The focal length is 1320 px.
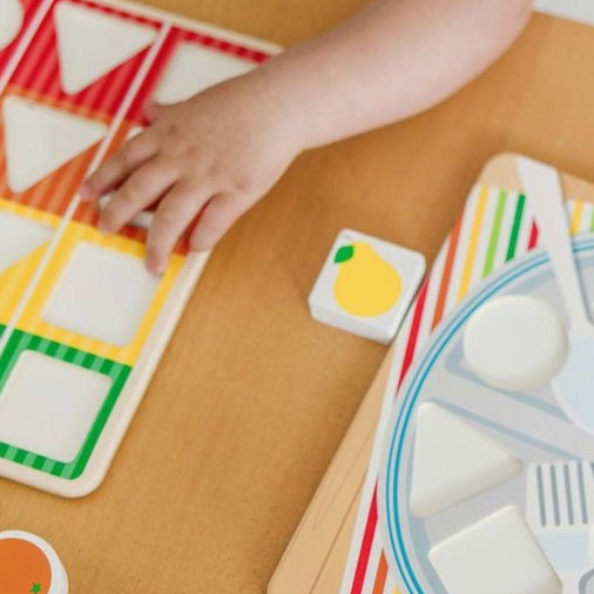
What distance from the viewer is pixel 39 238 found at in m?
0.69

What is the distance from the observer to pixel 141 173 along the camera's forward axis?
69 centimetres

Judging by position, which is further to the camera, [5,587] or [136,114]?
[136,114]

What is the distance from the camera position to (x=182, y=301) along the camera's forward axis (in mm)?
683

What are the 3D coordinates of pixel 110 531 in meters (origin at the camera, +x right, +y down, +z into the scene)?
(-0.09, 0.11, 0.63)

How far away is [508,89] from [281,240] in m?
0.16

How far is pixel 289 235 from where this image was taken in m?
0.71

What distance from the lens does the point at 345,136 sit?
0.72 meters

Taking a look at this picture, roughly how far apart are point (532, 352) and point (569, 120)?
0.15 metres

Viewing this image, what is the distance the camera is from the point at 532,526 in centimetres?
62

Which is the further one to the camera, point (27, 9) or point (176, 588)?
point (27, 9)

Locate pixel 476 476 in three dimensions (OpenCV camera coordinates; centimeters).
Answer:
(8, 8, 63)

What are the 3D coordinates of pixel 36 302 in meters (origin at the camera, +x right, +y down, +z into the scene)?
(-0.13, 0.00, 0.68)

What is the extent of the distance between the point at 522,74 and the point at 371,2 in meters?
0.10

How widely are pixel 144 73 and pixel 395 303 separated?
0.20 m

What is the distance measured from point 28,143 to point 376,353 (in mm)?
224

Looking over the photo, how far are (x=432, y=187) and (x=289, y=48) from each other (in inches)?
4.4

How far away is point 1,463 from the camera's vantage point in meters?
0.64

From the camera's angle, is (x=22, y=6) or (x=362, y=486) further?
(x=22, y=6)

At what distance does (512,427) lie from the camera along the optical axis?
0.64m

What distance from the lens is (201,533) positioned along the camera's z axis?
0.64 metres
